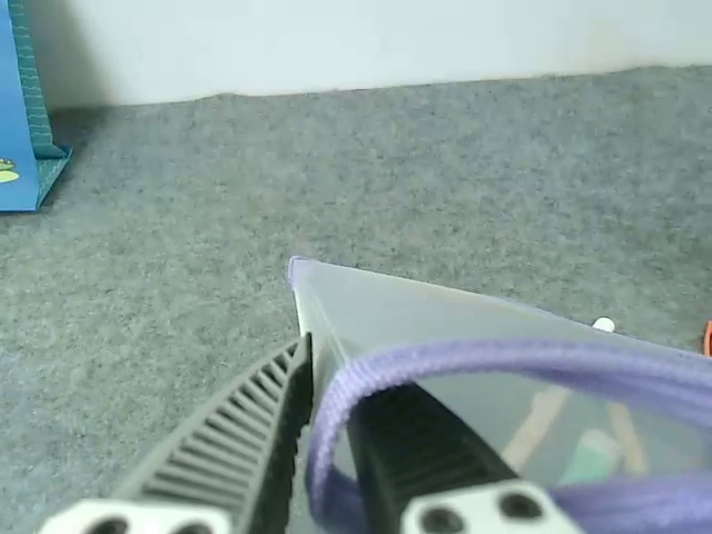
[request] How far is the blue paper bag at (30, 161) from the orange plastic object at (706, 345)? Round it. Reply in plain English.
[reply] About 49 centimeters.
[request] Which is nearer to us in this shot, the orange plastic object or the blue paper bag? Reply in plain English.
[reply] Should be the orange plastic object.
